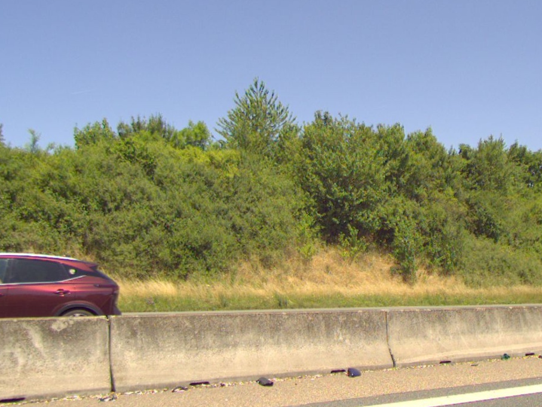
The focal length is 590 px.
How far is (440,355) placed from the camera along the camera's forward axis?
28.9 feet

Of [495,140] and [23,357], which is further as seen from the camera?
[495,140]

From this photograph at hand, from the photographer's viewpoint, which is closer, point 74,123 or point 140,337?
point 140,337

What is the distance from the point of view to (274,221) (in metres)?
33.5

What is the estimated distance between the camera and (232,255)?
3203 cm

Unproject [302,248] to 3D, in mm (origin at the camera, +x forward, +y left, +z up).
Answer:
(33758, -1836, -2522)

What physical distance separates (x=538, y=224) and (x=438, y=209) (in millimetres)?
11590

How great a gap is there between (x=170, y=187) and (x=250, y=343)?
24.3 meters

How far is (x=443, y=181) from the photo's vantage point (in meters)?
44.3

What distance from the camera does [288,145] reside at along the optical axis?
4068cm

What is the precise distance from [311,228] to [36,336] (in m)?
30.9

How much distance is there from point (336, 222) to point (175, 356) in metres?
30.8

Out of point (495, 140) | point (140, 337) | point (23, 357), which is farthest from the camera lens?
point (495, 140)

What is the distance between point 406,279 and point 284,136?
47.2 feet

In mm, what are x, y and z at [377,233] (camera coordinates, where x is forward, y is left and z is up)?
(39676, -7240, -1951)

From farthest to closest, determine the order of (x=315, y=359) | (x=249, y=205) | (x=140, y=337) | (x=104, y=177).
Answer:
(x=249, y=205)
(x=104, y=177)
(x=315, y=359)
(x=140, y=337)

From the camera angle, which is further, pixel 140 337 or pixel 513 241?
pixel 513 241

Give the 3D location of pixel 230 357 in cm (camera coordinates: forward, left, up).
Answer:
(714, 50, -182)

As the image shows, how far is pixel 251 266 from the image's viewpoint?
3145 centimetres

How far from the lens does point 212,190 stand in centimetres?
3312

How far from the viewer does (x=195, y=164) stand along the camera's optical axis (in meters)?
33.6

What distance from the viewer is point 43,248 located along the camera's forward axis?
1042 inches

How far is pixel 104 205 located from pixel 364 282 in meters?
13.7
